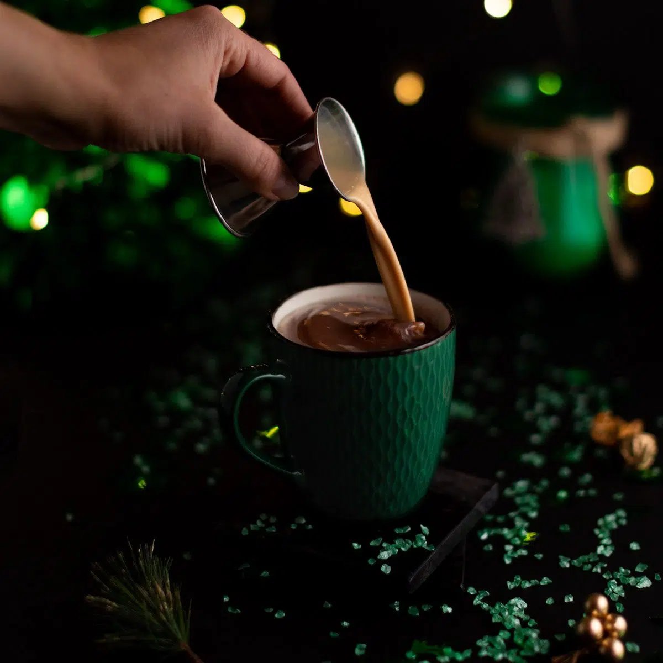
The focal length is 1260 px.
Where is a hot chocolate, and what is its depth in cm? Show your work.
Location: (357, 327)
Opposite edges: (282, 324), (438, 332)
Size in the image = sqrt((438 - 282)^2 + (332 - 324)^2) = 156 px
True size: about 7.6 cm
Depth = focal length * true size / size in the image = 1260 * 7.6 / 156 = 61.4 cm
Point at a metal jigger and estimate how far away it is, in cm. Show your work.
Location: (305, 162)
Opposite edges: (213, 209), (358, 133)
Size in the image = sqrt((358 - 213)^2 + (209 - 133)^2) = 164 px
True size: about 7.9 cm
Depth = focal length * true size / size in the image = 1260 * 7.9 / 164 = 60.7 cm
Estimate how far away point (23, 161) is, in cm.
83.2
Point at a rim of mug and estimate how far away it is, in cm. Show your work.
Location: (364, 354)
Opposite edges: (267, 326), (451, 332)
Size in the image = sqrt((451 - 267)^2 + (332 - 326)^2) = 184 px
True size: about 8.6 cm
Depth = focal length * true size / size in the image = 1260 * 8.6 / 184 = 58.9 cm
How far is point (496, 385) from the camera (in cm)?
78.8
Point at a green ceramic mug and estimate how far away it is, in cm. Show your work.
Location: (356, 410)
Opposite edges: (320, 287), (385, 517)
Size in the image = sqrt((385 - 320)^2 + (517 - 287)^2) = 239 px
True size: about 11.3 cm
Depth = focal length * true size / size in the image = 1260 * 11.3 / 239 = 59.6 cm
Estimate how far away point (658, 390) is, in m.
0.77
